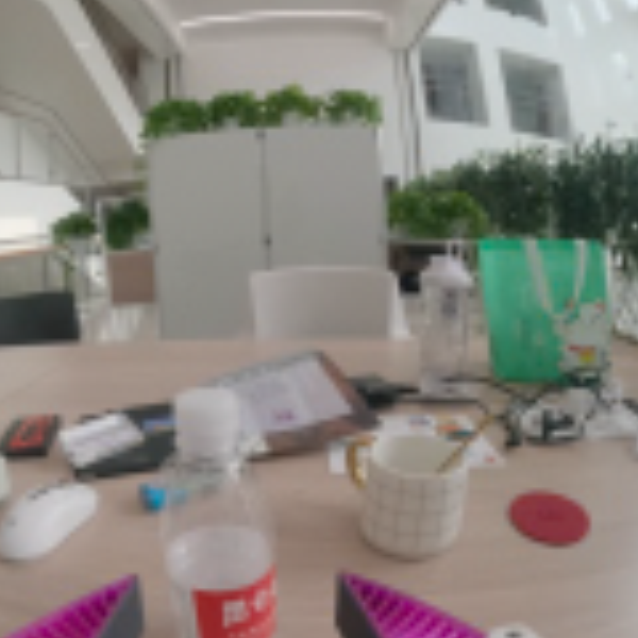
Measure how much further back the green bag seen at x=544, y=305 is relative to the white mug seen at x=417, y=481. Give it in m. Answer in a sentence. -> Measured from the camera, the green bag seen at x=544, y=305 sits behind the white mug seen at x=417, y=481 by 0.416 meters.
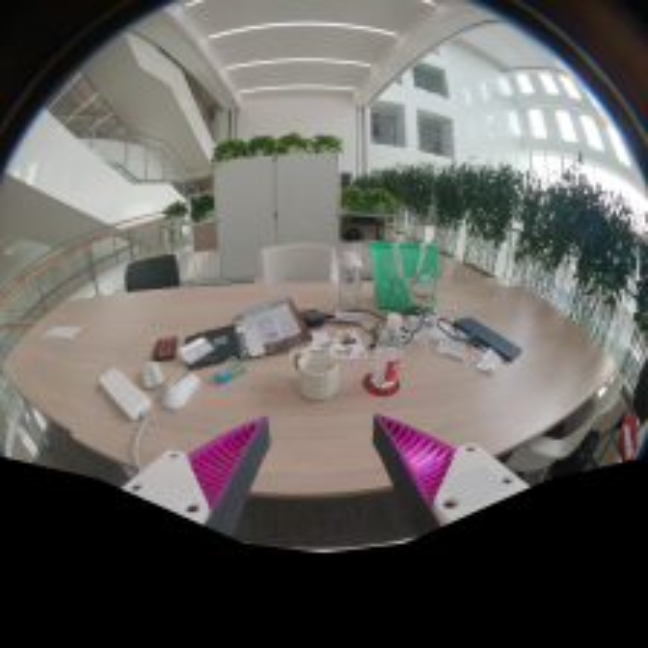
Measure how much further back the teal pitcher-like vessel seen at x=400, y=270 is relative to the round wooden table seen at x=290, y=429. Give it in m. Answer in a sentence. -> Measured from the camera, the teal pitcher-like vessel seen at x=400, y=270 sits behind the round wooden table seen at x=290, y=429 by 0.405 meters.
